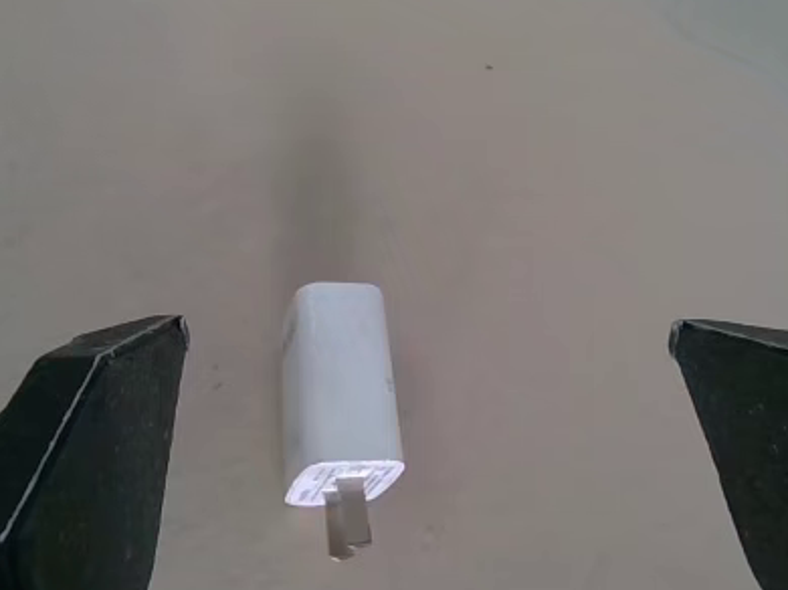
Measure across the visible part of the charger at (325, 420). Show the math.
Real size: about 2.4 cm
Opposite edges: (284, 422), (397, 419)
Size in the image = sqrt((397 - 284)^2 + (422 - 419)^2) = 113 px
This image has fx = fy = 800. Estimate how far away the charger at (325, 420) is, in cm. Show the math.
Distance from the camera = focal length * real size / size in the image = 800 * 2.4 / 113 = 17.0 cm
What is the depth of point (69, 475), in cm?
6.6
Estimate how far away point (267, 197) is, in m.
0.216
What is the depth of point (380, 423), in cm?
16.4
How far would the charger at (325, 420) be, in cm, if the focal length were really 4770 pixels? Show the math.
Distance from the camera = focal length * real size / size in the image = 4770 * 2.4 / 113 = 101.3 cm
